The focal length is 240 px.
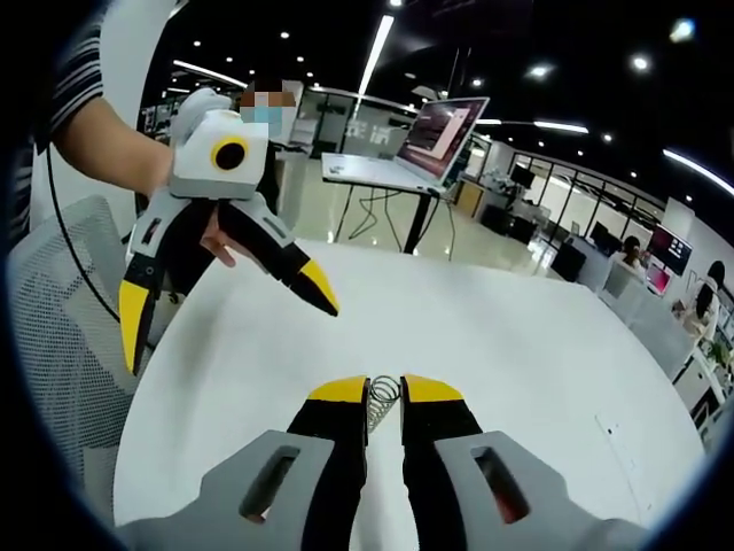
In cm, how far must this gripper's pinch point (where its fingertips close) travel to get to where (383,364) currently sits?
14.0

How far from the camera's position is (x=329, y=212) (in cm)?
297.2

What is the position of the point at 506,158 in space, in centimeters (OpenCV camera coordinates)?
(324.1, -284.4, 502.9)

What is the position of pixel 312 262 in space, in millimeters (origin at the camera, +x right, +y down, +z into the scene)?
(-54, -8, 199)

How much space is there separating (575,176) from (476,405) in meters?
5.993

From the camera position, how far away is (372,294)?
0.373 meters

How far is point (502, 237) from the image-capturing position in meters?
4.370

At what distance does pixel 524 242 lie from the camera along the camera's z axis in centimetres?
433.4

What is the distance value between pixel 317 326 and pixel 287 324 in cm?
3.7

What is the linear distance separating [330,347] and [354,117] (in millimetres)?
5594

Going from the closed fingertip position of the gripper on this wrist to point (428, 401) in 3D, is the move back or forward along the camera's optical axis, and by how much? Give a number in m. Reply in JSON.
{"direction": "back", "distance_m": 0.043}

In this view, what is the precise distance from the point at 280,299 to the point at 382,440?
0.721 feet

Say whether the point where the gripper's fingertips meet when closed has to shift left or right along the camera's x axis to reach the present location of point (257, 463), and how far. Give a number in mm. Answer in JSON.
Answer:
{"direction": "left", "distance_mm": 35}

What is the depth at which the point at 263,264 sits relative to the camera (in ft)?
0.633

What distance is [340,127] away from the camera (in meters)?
4.686

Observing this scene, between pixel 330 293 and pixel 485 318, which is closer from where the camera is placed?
pixel 330 293

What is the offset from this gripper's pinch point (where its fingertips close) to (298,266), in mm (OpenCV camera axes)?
(-67, -66, 63)

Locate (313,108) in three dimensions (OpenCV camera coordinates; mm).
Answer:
(-1432, -3671, 4436)

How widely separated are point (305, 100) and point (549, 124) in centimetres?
523.0

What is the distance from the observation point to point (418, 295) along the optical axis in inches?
15.88

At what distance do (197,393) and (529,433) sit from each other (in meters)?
0.351

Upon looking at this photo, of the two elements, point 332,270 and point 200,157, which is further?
point 332,270

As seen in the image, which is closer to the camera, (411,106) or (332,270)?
(332,270)

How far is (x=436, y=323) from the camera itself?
0.348 meters

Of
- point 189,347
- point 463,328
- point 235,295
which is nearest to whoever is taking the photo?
point 189,347

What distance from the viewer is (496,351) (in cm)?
31.6

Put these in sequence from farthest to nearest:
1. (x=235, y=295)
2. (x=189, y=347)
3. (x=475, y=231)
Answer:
(x=475, y=231), (x=235, y=295), (x=189, y=347)
